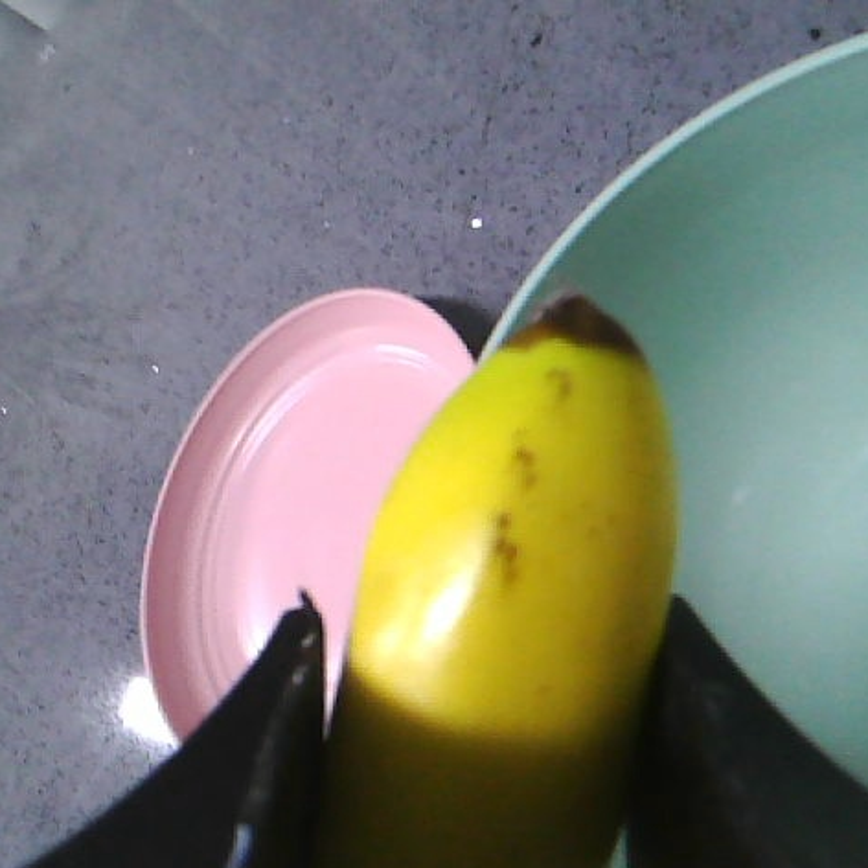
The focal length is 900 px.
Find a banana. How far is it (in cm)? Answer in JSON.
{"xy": [513, 593], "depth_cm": 8.5}
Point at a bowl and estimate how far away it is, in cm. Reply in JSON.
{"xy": [811, 256], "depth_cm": 21.5}
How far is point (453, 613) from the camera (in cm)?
8.5
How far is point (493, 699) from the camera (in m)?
0.084
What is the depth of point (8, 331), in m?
0.659
